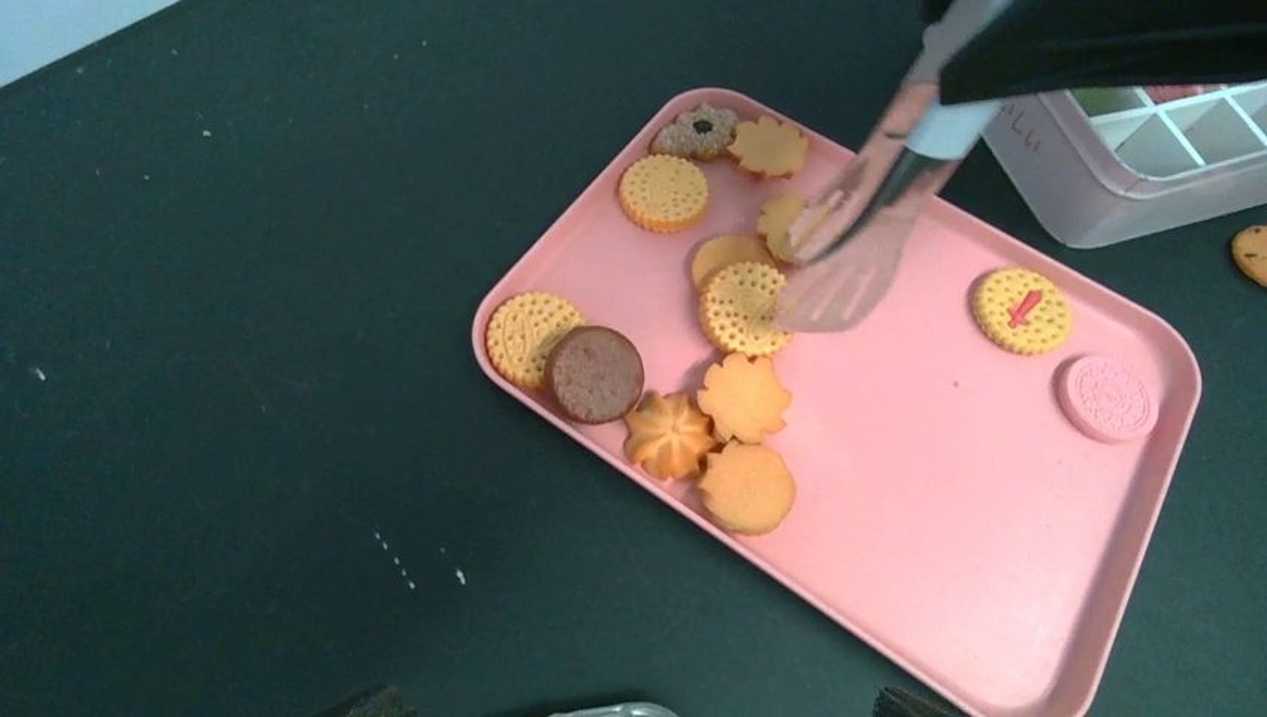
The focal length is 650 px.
the orange cookie at column 746, row 399, width
Use inches. ~1.4 in
Estimate the true distance between the pale pink cookie at column 1106, row 402 and the orange cookie at column 746, row 399. Use inches. ~6.9 in
How wide do my fingers need to spread to hold the dark brown cookie at column 595, row 377, in inches? ~1.7 in
